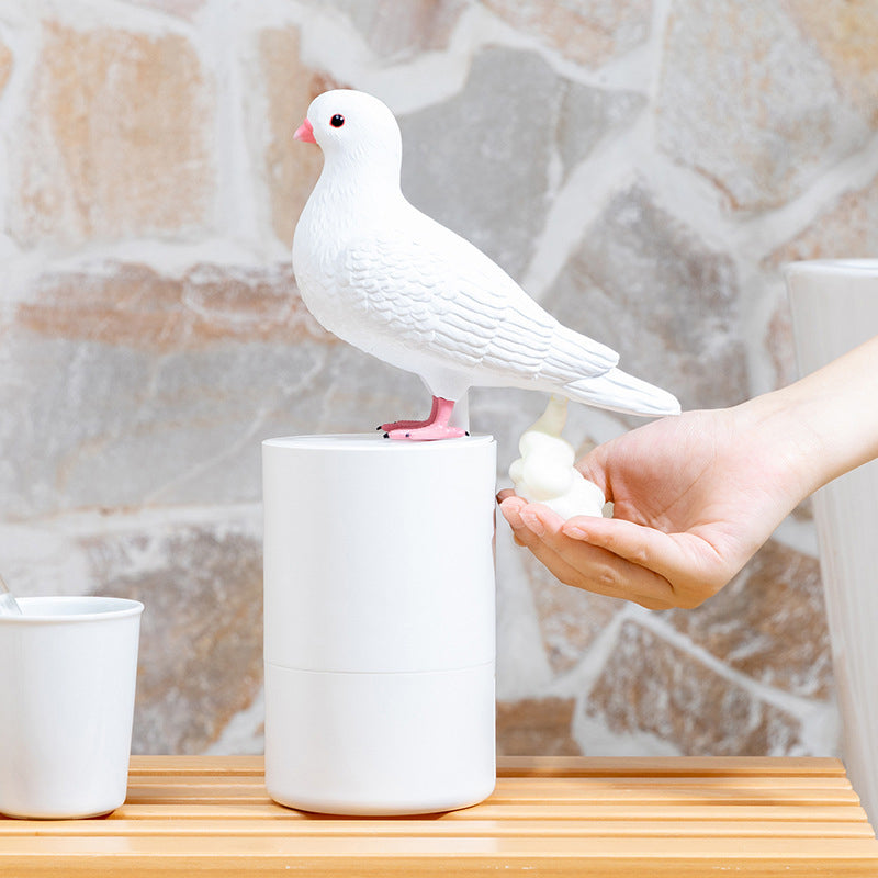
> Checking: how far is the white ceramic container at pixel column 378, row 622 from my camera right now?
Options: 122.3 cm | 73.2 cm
73.2 cm
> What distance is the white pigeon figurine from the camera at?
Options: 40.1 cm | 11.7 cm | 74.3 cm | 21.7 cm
74.3 cm
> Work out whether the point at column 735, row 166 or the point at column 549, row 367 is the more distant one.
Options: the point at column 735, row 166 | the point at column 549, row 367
the point at column 735, row 166
